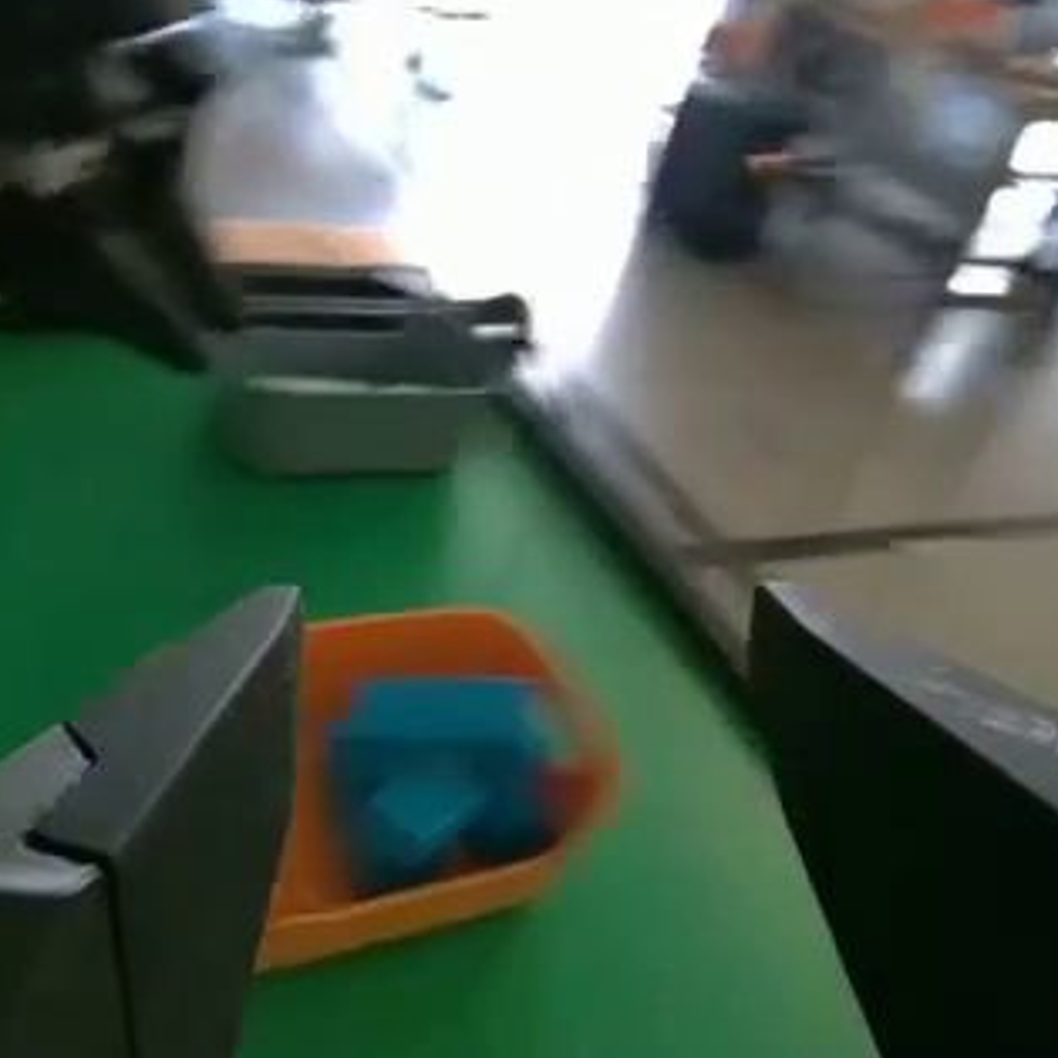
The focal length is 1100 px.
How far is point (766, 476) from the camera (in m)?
2.489
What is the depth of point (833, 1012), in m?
0.381
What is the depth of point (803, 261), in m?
3.724
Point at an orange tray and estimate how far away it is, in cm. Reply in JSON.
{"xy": [463, 638], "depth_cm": 42.3}
